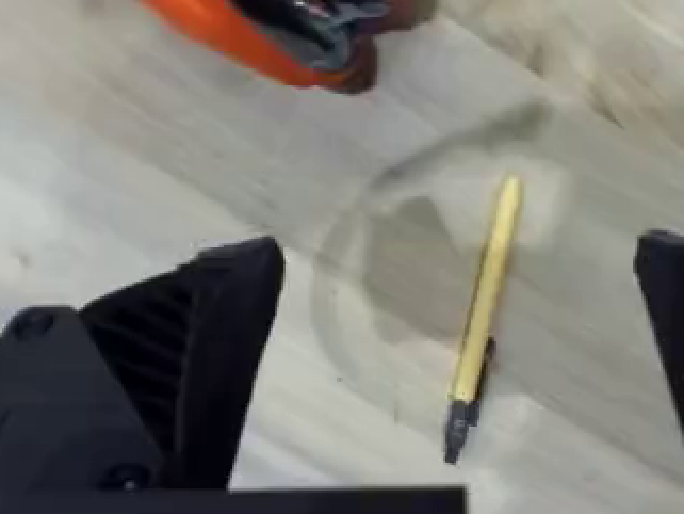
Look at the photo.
Operator: 200 millimetres — is the surface at [636, 318] closer than that to the camera?
(A) Yes
(B) No
Robot: B
Operator: How far is it from the surface at [642, 92] over to the surface at [636, 318]?
(A) 111 millimetres
(B) 64 millimetres
Robot: A
Operator: What's the range from the camera to the surface at [623, 448]?
(A) 800 millimetres
(B) 554 millimetres
(C) 384 millimetres
Robot: C
Operator: Distance of the surface at [595, 487] from the lens?
(A) 219 millimetres
(B) 389 millimetres
Robot: B
Operator: Please tell me the depth of the surface at [623, 131] as seen from the camera.
(A) 233 millimetres
(B) 359 millimetres
Robot: B
Operator: distance camera the surface at [608, 73]
(A) 175 millimetres
(B) 355 millimetres
Robot: B
